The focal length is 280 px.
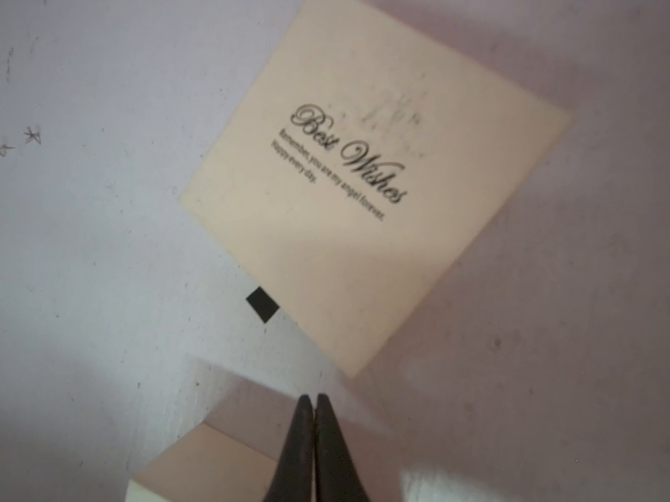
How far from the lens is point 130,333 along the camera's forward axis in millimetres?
137

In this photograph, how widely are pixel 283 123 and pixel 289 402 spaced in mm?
105

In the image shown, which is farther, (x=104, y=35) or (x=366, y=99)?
(x=104, y=35)

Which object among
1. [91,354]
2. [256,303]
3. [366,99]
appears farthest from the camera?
[91,354]

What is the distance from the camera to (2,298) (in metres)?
0.165

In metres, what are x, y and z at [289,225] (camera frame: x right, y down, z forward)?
(-0.017, -0.009, 0.101)

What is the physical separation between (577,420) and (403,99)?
10.9 cm

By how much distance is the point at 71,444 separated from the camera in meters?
0.143

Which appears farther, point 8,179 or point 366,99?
point 8,179

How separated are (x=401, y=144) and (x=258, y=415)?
116 millimetres

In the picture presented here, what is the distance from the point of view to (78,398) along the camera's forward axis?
0.143 m

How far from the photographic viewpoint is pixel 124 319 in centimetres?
13.8

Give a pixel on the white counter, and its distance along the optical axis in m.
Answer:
(54, 260), 0.155 m

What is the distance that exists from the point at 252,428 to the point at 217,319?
4.7cm

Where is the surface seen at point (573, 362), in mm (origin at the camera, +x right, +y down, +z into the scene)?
(75, 33, 96)

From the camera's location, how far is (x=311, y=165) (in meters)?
0.097

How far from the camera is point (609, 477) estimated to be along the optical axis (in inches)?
3.63

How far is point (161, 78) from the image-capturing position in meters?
0.143
